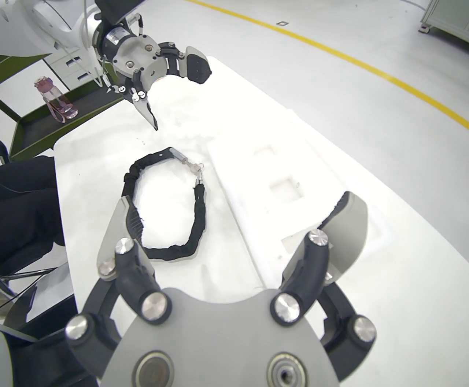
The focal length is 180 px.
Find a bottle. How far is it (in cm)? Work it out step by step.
Position in the image: (55, 98)
Endpoints: (47, 106), (62, 93)
Span in the image = √((62 - 47)² + (106 - 93)²) = 20 px
Physical span ≈ 10.0 cm
Depth = focal length × physical span / span in the image = 180 × 10.0 / 20 = 90.0 cm
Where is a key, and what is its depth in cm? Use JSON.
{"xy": [195, 168], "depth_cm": 39.1}
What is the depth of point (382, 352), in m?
0.21
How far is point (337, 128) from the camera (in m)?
1.13
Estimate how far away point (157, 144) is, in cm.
44.5
